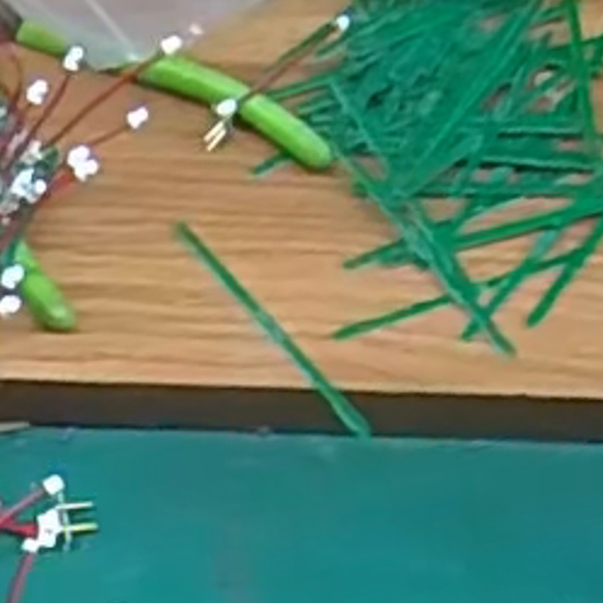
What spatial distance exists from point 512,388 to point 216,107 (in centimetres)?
12.3

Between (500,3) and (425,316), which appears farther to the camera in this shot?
(500,3)

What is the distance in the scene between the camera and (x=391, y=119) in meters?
0.45

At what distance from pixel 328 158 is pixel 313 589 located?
5.21 inches

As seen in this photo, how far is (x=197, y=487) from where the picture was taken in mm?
396

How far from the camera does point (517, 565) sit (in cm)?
39.7

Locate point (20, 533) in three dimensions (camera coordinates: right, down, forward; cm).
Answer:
(-7.7, 6.4, 37.7)

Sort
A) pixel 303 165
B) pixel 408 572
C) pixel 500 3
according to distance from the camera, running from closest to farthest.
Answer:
pixel 408 572
pixel 303 165
pixel 500 3

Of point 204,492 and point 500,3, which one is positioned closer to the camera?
point 204,492

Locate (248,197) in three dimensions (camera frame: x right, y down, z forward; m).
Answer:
(-0.016, -0.031, 0.430)

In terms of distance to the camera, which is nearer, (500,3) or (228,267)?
(228,267)

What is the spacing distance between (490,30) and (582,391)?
0.438ft

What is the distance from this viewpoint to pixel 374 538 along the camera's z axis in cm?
39.4

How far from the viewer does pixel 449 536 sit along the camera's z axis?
1.310 feet

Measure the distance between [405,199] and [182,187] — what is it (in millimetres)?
67

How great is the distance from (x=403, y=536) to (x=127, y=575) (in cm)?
8.0

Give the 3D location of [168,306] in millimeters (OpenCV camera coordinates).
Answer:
(-38, 1, 404)

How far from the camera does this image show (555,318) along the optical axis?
0.42m

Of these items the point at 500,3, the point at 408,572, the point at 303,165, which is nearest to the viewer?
the point at 408,572

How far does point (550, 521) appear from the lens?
16.02 inches

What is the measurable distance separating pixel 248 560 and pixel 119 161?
0.418ft

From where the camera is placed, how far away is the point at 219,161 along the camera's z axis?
43.4cm

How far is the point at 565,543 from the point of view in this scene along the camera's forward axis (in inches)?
15.84
